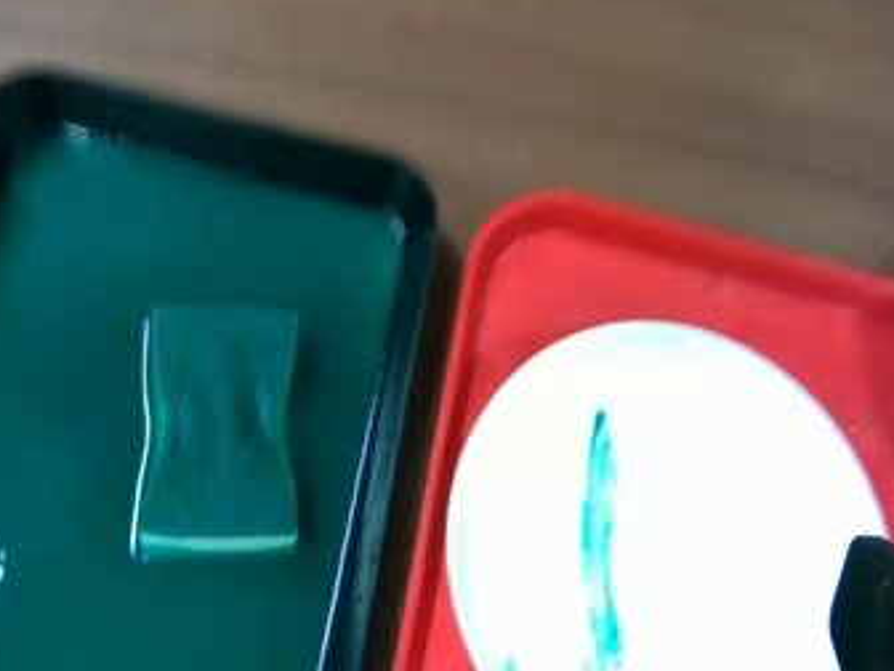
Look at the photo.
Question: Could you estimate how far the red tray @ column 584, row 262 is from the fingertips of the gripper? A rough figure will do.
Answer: 0.32 m

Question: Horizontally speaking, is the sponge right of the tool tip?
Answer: no

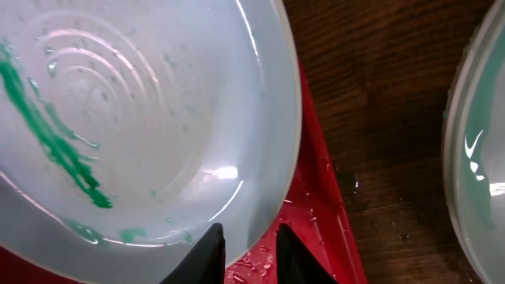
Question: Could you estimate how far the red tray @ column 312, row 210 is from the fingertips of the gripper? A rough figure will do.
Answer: 0.04 m

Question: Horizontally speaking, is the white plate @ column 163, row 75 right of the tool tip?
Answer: no

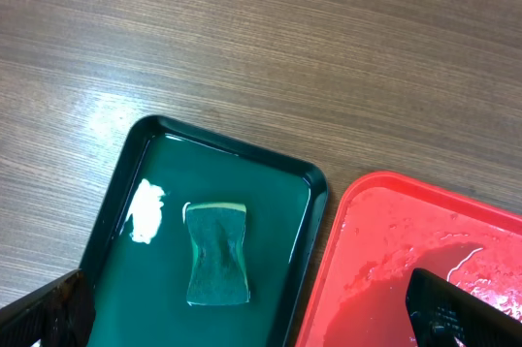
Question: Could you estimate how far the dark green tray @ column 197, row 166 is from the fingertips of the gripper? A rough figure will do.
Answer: 0.23 m

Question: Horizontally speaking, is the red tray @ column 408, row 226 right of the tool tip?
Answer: yes

